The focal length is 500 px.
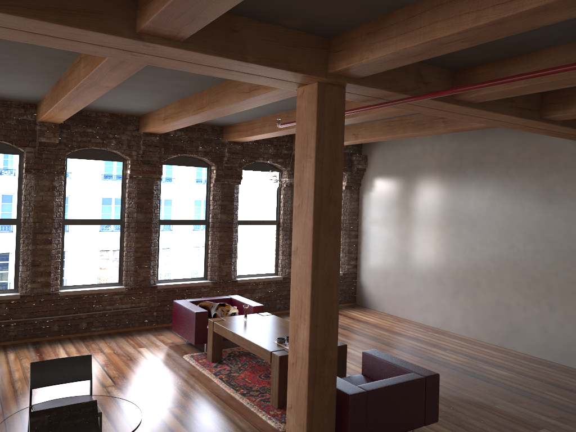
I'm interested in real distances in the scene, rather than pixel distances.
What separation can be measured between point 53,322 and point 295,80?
5583 mm

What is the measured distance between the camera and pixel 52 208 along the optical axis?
726 cm

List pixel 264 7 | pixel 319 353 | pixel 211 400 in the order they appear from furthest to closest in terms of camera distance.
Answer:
1. pixel 211 400
2. pixel 319 353
3. pixel 264 7

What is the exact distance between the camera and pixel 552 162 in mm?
7079

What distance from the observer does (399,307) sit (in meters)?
9.43

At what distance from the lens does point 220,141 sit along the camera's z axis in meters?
8.68

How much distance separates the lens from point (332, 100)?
4007 millimetres

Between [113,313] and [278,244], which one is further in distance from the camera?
[278,244]

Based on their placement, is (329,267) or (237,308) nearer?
(329,267)

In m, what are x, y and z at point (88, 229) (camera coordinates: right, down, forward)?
(-3.09, 0.57, 7.69)

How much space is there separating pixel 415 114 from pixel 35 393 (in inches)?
226

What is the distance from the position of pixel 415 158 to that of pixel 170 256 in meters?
4.74

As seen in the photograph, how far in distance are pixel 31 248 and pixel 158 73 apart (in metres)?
3.70

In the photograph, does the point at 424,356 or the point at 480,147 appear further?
the point at 480,147

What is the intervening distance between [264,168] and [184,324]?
3475 millimetres

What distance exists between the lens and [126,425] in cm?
264

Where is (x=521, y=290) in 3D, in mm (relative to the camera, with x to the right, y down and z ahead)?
(3466, 1447, 7389)

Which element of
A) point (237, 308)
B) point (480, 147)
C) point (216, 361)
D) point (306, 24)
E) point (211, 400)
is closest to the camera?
point (306, 24)

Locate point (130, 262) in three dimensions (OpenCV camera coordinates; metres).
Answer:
(-2.50, 1.11, 7.91)

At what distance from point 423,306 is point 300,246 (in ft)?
18.5

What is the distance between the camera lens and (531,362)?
6.91 metres

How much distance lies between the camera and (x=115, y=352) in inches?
265

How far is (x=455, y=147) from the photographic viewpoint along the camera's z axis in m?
8.48
